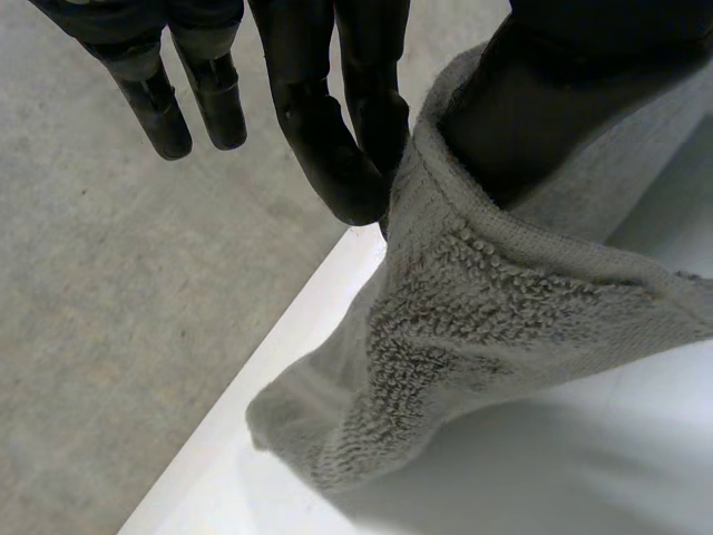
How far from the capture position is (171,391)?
619mm

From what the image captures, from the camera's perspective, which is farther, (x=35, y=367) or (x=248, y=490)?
(x=35, y=367)

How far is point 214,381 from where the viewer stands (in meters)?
0.645

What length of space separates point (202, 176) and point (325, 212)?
0.200 meters

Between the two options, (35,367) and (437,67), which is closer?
(35,367)

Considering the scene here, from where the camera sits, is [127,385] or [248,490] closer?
[248,490]

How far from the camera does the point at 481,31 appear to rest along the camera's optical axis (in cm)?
88.2

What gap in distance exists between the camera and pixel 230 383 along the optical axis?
0.654 metres

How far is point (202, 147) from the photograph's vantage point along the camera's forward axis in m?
0.644

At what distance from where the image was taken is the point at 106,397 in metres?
0.585

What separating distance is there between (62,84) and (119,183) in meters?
0.142

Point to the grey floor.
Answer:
(111, 289)

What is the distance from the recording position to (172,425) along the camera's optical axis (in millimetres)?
619

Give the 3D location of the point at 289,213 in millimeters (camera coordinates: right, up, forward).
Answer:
(-110, 92, 700)

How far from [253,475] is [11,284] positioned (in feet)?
1.341

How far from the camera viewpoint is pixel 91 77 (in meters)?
0.583

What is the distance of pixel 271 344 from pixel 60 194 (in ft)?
1.116

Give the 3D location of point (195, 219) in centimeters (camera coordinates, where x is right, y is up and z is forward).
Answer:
(-23.7, 7.6, 63.8)
